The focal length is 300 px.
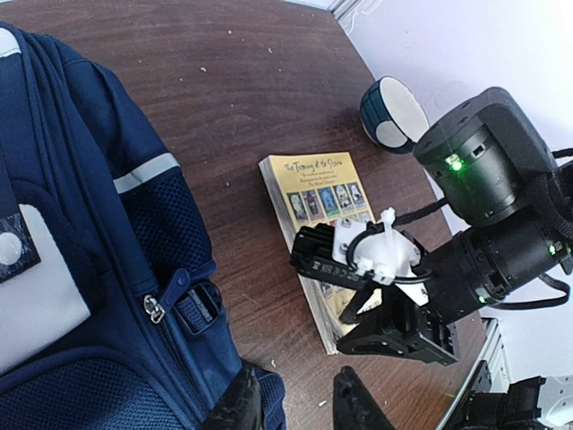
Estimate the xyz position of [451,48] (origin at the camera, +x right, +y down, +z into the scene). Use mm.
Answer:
(276, -306, 417)

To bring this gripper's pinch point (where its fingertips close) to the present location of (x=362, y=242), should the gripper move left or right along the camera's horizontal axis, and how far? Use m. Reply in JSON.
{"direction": "right", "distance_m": 0.042}

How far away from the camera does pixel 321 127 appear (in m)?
0.36

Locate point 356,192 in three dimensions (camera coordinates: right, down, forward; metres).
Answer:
(0.075, -0.038, 0.353)

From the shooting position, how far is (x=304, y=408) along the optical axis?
240mm

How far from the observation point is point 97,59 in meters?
0.22

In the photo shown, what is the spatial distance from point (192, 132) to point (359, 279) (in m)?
0.19

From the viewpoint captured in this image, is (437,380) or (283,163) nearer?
(283,163)

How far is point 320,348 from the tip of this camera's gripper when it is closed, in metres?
0.19

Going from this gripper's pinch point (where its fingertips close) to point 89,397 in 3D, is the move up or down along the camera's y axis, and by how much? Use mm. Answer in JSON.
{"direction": "down", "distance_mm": 24}

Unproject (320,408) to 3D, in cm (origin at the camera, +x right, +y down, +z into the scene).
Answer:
(2.5, 17.4, 24.9)

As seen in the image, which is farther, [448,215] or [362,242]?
[448,215]

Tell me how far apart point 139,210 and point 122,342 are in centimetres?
7.9

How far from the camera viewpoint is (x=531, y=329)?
1.492 ft

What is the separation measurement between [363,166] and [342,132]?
53 millimetres

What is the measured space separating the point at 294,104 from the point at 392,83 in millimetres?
154

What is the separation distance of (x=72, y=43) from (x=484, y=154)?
1.173 ft

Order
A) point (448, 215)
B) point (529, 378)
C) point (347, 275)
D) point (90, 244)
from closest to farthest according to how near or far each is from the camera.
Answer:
1. point (90, 244)
2. point (347, 275)
3. point (529, 378)
4. point (448, 215)

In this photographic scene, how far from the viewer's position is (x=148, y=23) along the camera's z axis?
261 millimetres

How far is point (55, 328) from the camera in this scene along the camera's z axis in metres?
0.10

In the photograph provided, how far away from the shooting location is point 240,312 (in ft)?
0.78

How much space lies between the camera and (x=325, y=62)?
1.358ft

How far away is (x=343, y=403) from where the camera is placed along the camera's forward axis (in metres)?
0.08

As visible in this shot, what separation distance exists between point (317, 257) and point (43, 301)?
149 mm

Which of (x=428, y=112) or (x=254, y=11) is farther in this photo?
(x=428, y=112)

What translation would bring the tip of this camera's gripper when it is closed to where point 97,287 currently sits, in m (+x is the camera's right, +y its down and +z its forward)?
(-0.096, -0.023, 0.029)

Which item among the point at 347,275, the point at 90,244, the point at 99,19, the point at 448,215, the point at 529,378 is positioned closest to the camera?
the point at 90,244
